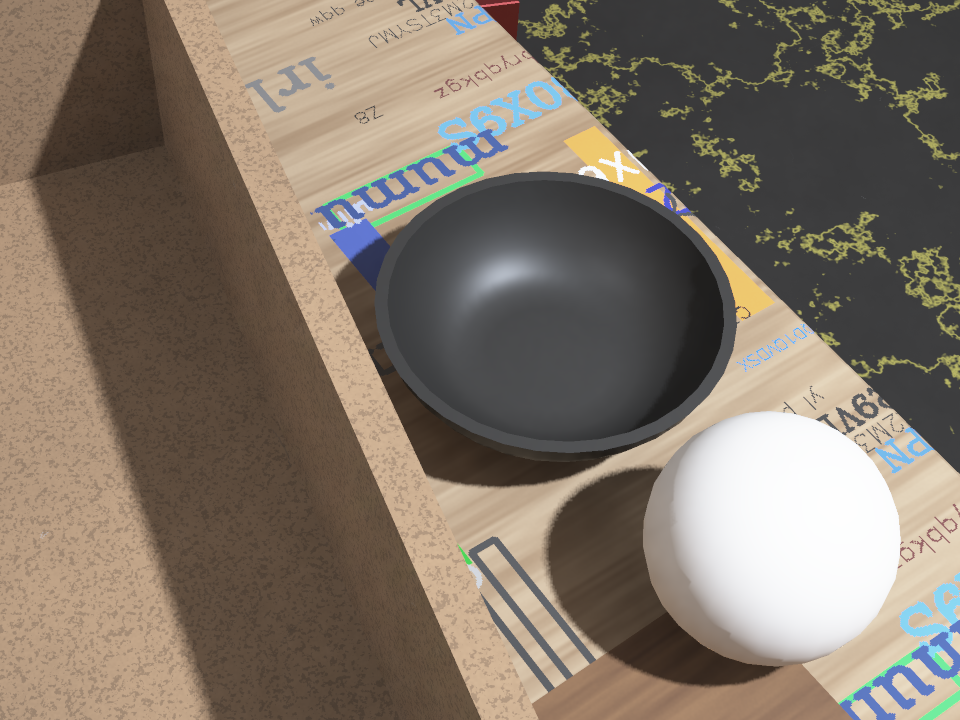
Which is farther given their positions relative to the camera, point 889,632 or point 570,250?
point 570,250

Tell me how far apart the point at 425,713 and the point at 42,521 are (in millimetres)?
108

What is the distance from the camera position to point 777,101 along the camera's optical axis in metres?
1.68

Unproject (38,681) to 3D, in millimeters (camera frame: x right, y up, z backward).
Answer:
(-92, -67, -330)

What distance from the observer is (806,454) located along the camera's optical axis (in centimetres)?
31.4

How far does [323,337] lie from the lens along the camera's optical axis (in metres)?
0.30

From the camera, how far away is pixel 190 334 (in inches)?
15.26

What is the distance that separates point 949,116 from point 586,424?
141.7cm

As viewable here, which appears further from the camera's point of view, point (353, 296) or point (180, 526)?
point (353, 296)

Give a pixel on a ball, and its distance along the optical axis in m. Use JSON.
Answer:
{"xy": [771, 538], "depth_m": 0.306}

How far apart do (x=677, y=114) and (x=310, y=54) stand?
49.15 inches

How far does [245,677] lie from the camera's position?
1.093ft

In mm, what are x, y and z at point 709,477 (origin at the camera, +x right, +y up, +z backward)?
(46, -23, -315)

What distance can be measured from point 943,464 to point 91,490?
0.655 feet

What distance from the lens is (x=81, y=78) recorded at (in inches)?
15.66

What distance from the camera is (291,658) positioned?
33.6 cm

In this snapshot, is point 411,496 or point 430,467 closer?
point 411,496

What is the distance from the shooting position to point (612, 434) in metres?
0.37
